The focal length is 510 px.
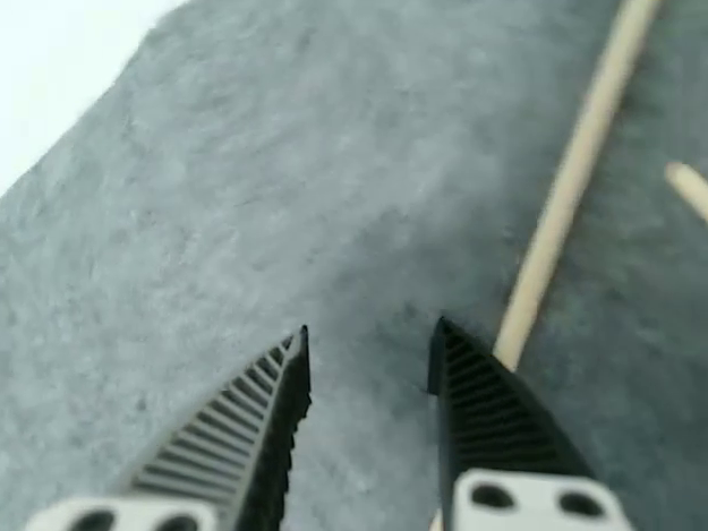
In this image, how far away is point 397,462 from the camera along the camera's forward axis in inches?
5.26

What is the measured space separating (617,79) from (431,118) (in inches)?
1.75

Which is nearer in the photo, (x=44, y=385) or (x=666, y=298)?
(x=666, y=298)

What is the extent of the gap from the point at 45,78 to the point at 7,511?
16.9 centimetres

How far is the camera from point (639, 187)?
11.4 centimetres

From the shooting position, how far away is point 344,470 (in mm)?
139

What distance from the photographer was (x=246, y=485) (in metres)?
0.082

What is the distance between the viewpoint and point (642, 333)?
0.111 meters

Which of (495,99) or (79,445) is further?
(79,445)

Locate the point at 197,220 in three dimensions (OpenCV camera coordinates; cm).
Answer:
(-5.1, -1.5, 16.6)

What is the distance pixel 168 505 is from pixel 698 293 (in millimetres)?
108

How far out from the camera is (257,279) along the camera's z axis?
0.155m

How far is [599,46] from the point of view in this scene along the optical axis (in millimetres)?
120

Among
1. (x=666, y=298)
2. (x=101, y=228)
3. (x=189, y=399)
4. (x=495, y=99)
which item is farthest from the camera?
(x=101, y=228)

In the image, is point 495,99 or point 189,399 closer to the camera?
point 495,99

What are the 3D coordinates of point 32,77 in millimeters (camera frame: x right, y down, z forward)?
(-132, -77, 209)

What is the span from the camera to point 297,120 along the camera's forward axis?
0.154m

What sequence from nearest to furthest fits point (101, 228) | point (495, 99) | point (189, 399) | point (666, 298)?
point (666, 298)
point (495, 99)
point (189, 399)
point (101, 228)

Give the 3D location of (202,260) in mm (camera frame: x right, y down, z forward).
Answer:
(-49, -1, 164)

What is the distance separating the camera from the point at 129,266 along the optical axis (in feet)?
0.580

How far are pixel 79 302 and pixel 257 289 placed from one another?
76mm

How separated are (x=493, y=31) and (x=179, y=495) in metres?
0.126
